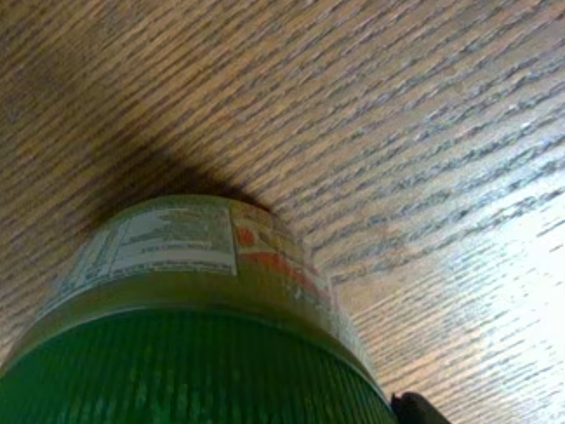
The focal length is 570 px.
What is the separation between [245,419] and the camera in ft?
0.202

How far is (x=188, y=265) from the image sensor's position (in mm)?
87

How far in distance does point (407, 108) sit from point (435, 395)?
2.91 inches

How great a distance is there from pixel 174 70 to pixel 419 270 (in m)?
0.074

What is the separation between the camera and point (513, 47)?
0.129 meters

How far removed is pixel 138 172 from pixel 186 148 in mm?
13

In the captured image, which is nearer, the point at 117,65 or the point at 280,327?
the point at 280,327

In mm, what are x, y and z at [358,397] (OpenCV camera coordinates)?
(10, 25, 78)

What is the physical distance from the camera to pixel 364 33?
12.5cm

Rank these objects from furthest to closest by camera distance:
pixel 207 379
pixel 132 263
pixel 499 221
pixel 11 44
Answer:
1. pixel 499 221
2. pixel 11 44
3. pixel 132 263
4. pixel 207 379

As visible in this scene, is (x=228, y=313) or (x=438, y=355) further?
(x=438, y=355)

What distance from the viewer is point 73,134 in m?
0.126

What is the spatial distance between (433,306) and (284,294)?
0.067 m

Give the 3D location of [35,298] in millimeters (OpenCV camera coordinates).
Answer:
(-64, 22, 137)

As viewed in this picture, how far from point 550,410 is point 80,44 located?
0.479 ft

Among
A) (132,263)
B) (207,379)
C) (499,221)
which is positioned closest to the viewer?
(207,379)

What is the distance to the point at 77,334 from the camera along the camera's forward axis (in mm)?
73

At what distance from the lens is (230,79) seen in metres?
0.125

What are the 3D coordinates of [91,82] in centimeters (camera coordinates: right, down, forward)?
(-4.3, -3.0, 12.3)

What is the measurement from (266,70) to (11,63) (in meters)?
0.058

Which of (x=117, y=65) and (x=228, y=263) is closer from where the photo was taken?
(x=228, y=263)

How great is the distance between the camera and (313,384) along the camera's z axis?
0.072 meters

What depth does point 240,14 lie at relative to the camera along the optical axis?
0.399 feet
